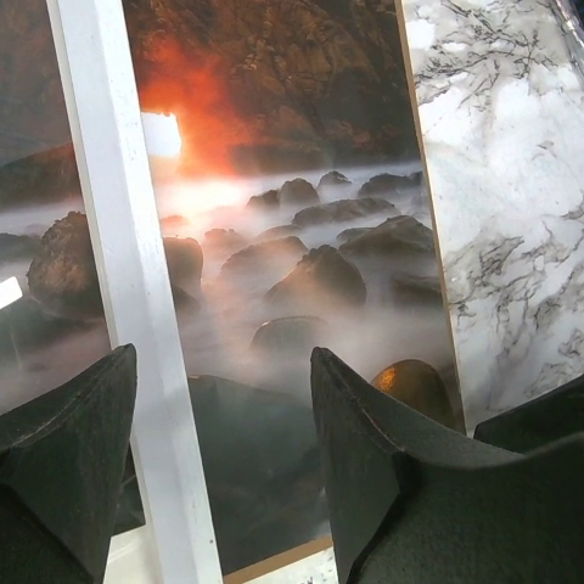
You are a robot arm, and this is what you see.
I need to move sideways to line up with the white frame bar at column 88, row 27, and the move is 2.5 in left.
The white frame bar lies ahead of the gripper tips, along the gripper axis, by 5.8 in.
